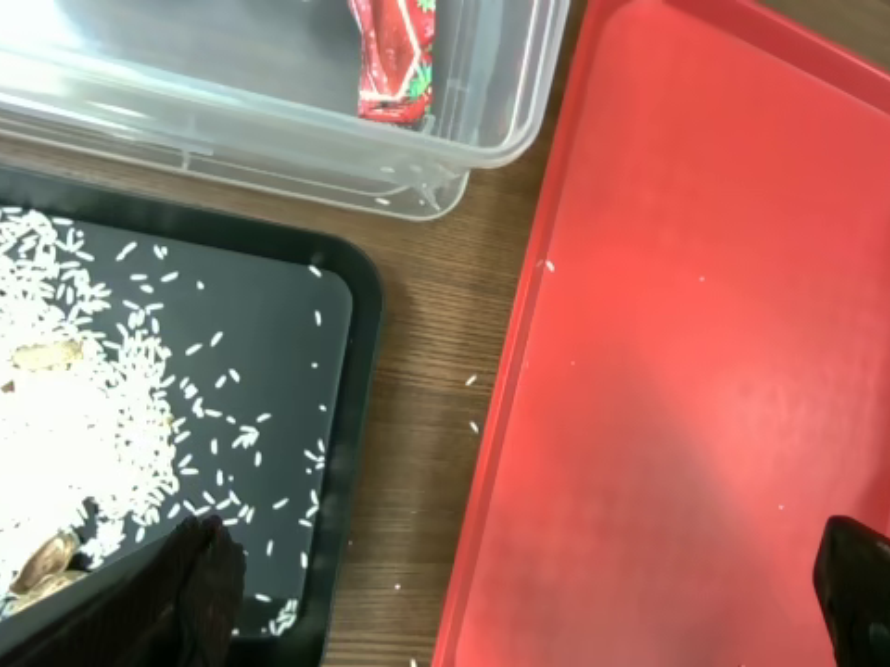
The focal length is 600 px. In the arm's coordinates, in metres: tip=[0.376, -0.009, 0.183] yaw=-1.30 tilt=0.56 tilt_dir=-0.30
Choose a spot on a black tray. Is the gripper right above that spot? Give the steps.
Black tray: at (353, 373)
Spot straight below the gripper: (392, 409)
Error right in the image ≈ -0.018 m
Error up in the image ≈ 0.017 m
Image right, in the arm's axes = (cos(yaw), sin(yaw)) = (cos(-1.30), sin(-1.30)) = (0.267, -0.964)
Image up, in the arm's axes = (-sin(yaw), cos(yaw)) = (0.964, 0.267)
Move = error right * image right + error up * image up = -0.018 * (0.267, -0.964) + 0.017 * (0.964, 0.267) = (0.012, 0.022) m
New position = tip + move = (0.376, -0.009) + (0.012, 0.022) = (0.388, 0.013) m
Length of the move = sqrt(0.012^2 + 0.022^2) = 0.025 m
Lined up (within 0.02 m)? 0.025 >= 0.02, so no
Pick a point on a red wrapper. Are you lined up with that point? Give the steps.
Red wrapper: at (394, 58)
Spot straight below the gripper: (392, 409)
Error right in the image ≈ -0.004 m
Error up in the image ≈ 0.154 m
Image right, in the arm's axes = (cos(yaw), sin(yaw)) = (cos(-1.30), sin(-1.30)) = (0.267, -0.964)
Image up, in the arm's axes = (-sin(yaw), cos(yaw)) = (0.964, 0.267)
Move = error right * image right + error up * image up = -0.004 * (0.267, -0.964) + 0.154 * (0.964, 0.267) = (0.147, 0.045) m
New position = tip + move = (0.376, -0.009) + (0.147, 0.045) = (0.523, 0.036) m
Length of the move = sqrt(0.147^2 + 0.045^2) = 0.154 m
Lined up (within 0.02 m)? 0.154 >= 0.02, so no
